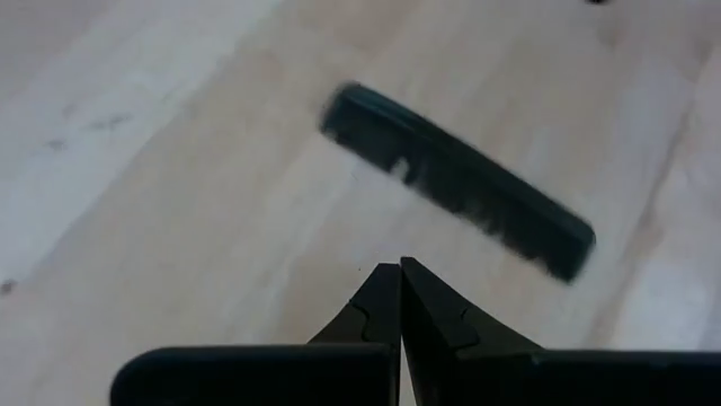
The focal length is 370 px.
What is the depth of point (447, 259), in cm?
14.6
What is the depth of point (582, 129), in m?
0.171
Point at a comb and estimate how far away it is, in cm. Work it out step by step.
Location: (457, 178)
Opposite edges: (331, 100), (588, 257)
Size in pixels = sqrt((588 - 331)^2 + (257 - 100)^2) = 301 px
Actual size: about 13.0 cm
Distance = focal length * actual size / size in pixels = 370 * 13.0 / 301 = 16.0 cm
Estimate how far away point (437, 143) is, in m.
0.156
